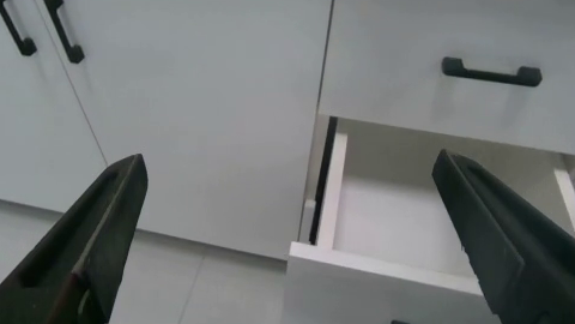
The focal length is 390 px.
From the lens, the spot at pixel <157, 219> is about 33 inches away.
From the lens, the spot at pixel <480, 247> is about 4 inches away.
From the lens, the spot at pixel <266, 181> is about 27 inches away.
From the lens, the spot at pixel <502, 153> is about 28 inches away.
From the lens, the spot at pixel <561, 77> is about 18 inches away.
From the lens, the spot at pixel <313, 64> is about 20 inches away.
